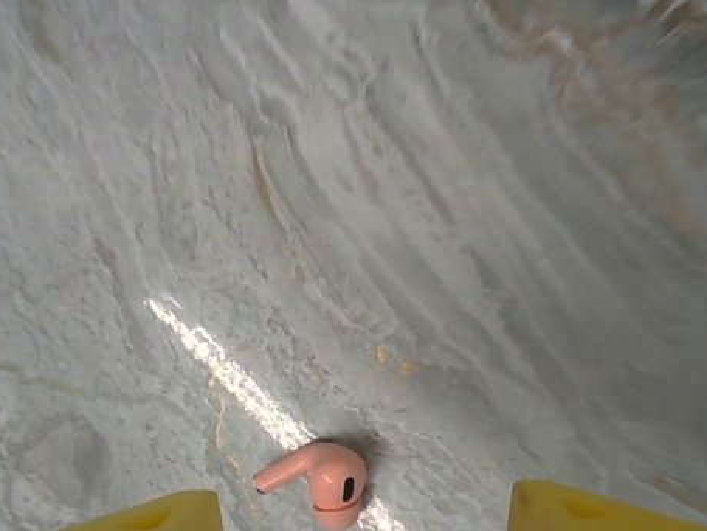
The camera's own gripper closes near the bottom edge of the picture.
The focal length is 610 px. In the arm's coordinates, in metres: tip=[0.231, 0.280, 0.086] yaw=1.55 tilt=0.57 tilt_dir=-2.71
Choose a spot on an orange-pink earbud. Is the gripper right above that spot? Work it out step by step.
Orange-pink earbud: at (334, 469)
Where the gripper would land: (435, 430)
Error right in the picture ≈ -0.024 m
Error up in the picture ≈ -0.008 m
Picture right, in the arm's axes = (cos(yaw), sin(yaw)) = (cos(1.55), sin(1.55)) = (0.021, 1.000)
Picture up, in the arm's axes = (-sin(yaw), cos(yaw)) = (-1.000, 0.021)
Move = error right · picture right + error up · picture up = -0.024 · (0.021, 1.000) + (-0.008) · (-1.000, 0.021) = (0.007, -0.024) m
Goal = tip + move = (0.231, 0.280) + (0.007, -0.024) = (0.238, 0.256) m
Length of the move = √(0.007² + (-0.024)²) = 0.025 m
Lined up (within 0.02 m)? 0.025 ≥ 0.02, so no
